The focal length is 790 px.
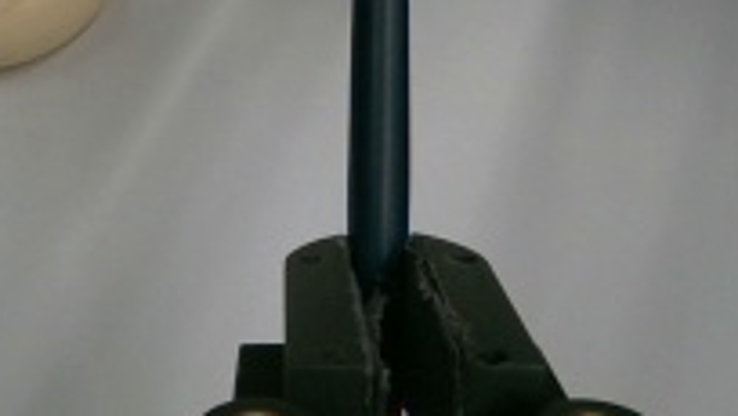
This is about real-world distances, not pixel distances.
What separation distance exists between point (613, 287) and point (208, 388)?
137mm

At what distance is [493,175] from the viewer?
280mm

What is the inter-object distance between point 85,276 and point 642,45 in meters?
0.23

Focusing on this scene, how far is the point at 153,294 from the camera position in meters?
0.24

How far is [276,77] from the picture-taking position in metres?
0.28

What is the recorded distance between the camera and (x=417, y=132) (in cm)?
28.3

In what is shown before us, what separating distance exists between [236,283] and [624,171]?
0.474ft

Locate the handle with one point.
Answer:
[378, 37]

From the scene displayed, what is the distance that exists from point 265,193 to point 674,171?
14.8 centimetres

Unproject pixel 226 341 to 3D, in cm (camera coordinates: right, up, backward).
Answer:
(-4.4, -4.1, -23.6)

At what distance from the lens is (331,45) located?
11.61 inches

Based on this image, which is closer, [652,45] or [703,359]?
[703,359]

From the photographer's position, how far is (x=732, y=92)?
31.5cm

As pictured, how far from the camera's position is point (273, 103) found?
27.9 cm

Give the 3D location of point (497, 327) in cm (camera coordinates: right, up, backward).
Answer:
(1.4, -1.3, -8.5)

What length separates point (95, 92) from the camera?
26.8cm

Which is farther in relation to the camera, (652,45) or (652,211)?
(652,45)

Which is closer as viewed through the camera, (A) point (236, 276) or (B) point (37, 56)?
(A) point (236, 276)
